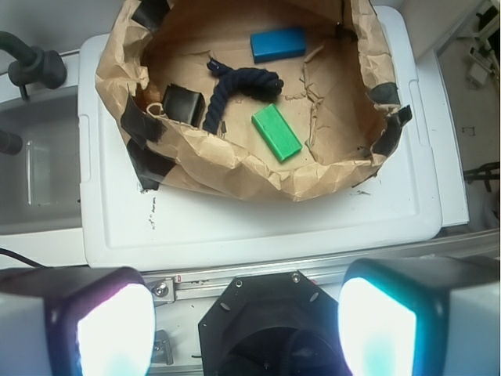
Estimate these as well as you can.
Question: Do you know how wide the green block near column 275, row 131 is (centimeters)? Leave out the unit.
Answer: 3.2

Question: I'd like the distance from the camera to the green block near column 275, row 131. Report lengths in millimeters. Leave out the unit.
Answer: 285

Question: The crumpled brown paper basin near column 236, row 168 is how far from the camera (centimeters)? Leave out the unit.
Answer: 17.9

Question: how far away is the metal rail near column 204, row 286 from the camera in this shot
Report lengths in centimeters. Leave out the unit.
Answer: 28.8

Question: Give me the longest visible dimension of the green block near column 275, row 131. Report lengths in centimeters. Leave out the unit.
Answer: 6.3

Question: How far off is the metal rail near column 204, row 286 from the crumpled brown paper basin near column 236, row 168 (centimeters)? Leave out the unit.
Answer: 16.8

